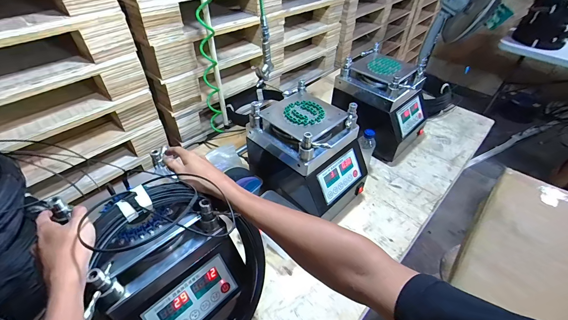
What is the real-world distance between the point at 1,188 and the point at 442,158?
1.232 m

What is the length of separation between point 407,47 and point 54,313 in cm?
276.3

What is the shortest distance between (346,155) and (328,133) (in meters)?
0.082

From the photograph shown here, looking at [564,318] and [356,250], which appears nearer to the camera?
[356,250]

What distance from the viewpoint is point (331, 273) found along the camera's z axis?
0.355 meters

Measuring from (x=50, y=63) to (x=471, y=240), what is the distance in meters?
1.381

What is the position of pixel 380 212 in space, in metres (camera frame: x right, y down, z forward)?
(0.292, 0.159, 0.827)

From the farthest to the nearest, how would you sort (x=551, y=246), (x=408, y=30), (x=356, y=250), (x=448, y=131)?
(x=408, y=30) > (x=448, y=131) > (x=551, y=246) > (x=356, y=250)

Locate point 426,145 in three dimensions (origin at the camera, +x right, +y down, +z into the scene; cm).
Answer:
(55.4, -5.6, 106.5)

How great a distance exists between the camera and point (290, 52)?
1.515 m

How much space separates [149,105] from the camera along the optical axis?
0.937 metres

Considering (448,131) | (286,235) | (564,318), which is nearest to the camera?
(286,235)

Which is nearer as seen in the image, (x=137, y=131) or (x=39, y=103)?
(x=39, y=103)

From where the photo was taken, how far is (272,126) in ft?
2.284

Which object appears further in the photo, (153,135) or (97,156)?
(153,135)

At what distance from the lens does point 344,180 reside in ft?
2.423

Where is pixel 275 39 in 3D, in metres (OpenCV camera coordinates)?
(-0.036, -0.536, 1.224)

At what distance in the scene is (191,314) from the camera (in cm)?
49.0

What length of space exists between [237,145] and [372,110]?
52.3 centimetres

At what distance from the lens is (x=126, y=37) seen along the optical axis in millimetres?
792

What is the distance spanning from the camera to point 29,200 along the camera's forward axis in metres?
0.646

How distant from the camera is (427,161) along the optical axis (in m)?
1.007

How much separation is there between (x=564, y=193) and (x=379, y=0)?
1.350 meters
